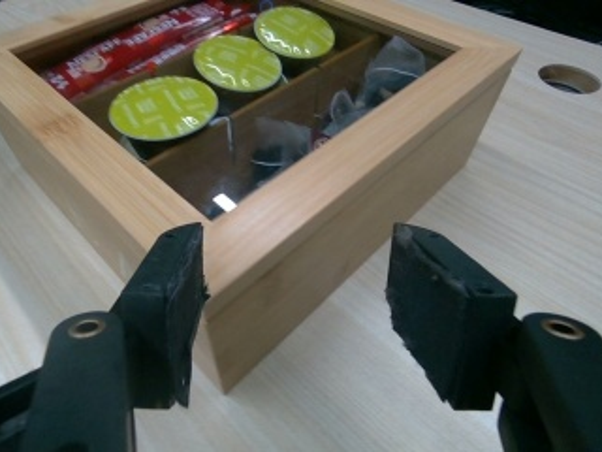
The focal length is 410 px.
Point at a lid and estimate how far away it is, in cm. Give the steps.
Pixel: (162, 108)
Opposite edges: (110, 109), (215, 109)
Apparent size = 215 - 110 = 105 px
Actual size ≈ 5.3 cm
Depth = focal length · actual size / apparent size = 410 · 5.3 / 105 = 20.7 cm
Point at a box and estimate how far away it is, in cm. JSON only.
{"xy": [307, 226], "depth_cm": 14.9}
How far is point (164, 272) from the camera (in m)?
0.08
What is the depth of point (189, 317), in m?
0.08
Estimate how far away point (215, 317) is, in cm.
13.7
